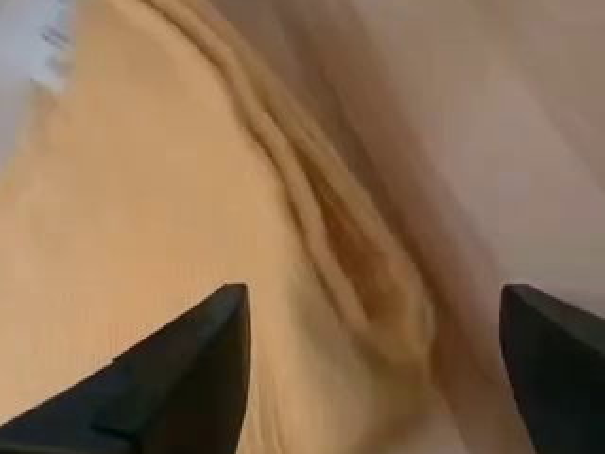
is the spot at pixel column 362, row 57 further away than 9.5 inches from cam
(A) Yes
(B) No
(B) No
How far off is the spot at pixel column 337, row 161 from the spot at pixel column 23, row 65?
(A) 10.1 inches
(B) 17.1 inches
(A) 10.1 inches
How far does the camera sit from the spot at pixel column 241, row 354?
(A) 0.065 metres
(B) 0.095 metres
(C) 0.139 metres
(B) 0.095 metres
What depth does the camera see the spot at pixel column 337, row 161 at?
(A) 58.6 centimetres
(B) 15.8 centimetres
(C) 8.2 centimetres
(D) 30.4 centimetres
(B) 15.8 centimetres
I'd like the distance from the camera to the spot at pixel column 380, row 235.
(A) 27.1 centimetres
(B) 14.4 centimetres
(B) 14.4 centimetres
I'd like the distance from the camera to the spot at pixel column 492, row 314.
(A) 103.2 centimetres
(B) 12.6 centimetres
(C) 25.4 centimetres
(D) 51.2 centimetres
(B) 12.6 centimetres
